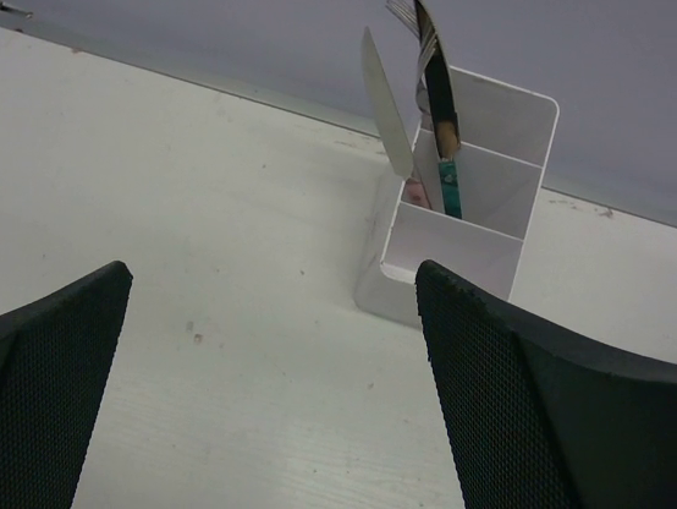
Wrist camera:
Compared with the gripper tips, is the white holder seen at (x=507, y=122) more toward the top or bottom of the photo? The white holder seen at (x=507, y=122) is closer to the top edge than the gripper tips.
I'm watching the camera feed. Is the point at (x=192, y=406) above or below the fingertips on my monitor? In the frame, the point at (x=192, y=406) is below the fingertips.
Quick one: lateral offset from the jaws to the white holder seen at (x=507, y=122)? Just about 17.3 cm to the right.
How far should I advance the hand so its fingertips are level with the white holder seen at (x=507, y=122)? 21.4 cm forward.
